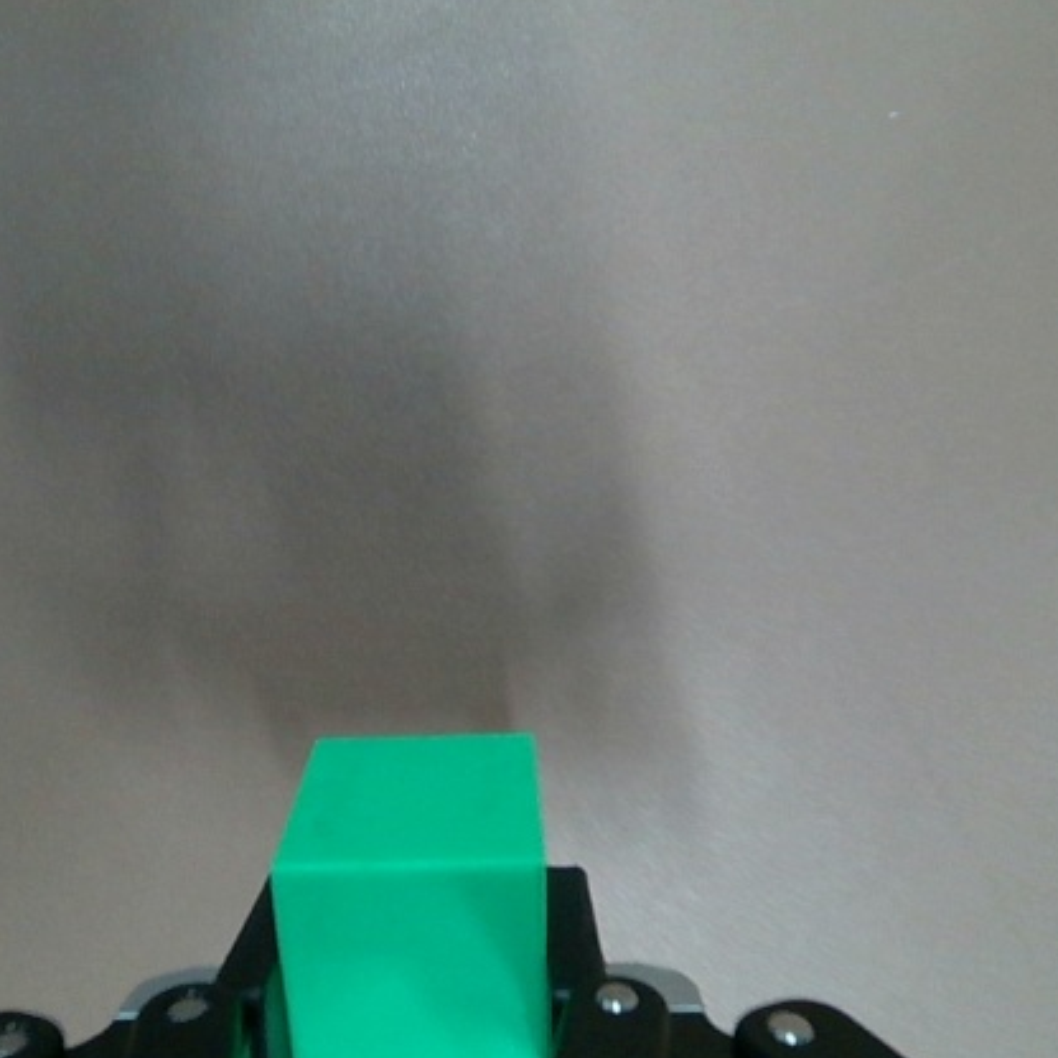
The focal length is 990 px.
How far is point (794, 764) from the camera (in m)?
0.209
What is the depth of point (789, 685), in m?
0.210
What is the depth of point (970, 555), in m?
0.210
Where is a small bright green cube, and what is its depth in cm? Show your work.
Location: (410, 876)
Edges: (276, 912), (545, 906)
Span in the image = √((545 - 276)² + (912 - 906)²) = 269 px
Physical span ≈ 3.4 cm
Depth = focal length × physical span / span in the image = 990 × 3.4 / 269 = 12.5 cm
